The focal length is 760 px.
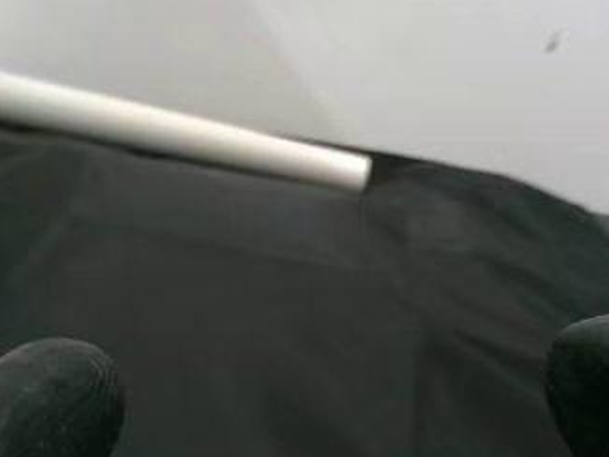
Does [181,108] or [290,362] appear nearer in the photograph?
[290,362]

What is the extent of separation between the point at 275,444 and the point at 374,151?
380 millimetres

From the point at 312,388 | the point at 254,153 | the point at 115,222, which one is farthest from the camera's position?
the point at 254,153

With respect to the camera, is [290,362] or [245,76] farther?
[245,76]

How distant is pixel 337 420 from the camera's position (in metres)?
0.24

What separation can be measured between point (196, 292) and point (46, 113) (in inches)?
9.77

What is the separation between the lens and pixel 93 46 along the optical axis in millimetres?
587

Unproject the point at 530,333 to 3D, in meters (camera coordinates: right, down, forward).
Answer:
(0.098, 0.046, 0.329)

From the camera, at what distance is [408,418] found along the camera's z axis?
0.806ft

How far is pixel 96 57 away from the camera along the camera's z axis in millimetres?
589

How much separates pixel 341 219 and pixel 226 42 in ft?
0.69

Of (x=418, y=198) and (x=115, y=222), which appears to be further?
(x=418, y=198)

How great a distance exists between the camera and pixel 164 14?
22.55 inches

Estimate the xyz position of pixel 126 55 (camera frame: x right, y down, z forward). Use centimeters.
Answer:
(-13.6, -13.2, 58.5)

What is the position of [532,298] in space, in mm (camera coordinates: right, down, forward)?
(111, 34, 372)

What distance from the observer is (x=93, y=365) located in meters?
0.09

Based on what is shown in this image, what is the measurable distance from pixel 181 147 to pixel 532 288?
0.24 m

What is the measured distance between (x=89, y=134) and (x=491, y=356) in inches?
12.34

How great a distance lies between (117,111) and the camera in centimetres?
50.3

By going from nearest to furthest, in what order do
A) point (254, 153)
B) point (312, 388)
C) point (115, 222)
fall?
point (312, 388)
point (115, 222)
point (254, 153)

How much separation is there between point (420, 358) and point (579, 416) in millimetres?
192

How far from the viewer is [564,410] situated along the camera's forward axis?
0.10 metres

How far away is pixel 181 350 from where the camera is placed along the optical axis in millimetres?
258
